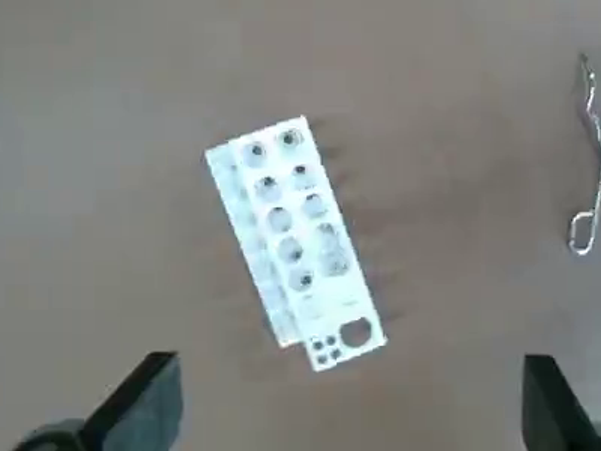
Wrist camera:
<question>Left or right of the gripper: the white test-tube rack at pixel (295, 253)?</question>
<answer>That's left.</answer>
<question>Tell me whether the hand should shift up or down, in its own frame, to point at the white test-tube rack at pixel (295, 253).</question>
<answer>Move the gripper down.</answer>
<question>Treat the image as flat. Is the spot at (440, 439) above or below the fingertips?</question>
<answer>In the image, the spot at (440, 439) is below the fingertips.</answer>
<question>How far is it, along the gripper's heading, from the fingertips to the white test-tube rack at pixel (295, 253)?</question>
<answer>354 mm along the approach axis.</answer>
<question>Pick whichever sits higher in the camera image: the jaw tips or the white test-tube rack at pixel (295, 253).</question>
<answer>The white test-tube rack at pixel (295, 253) is higher in the camera image.</answer>
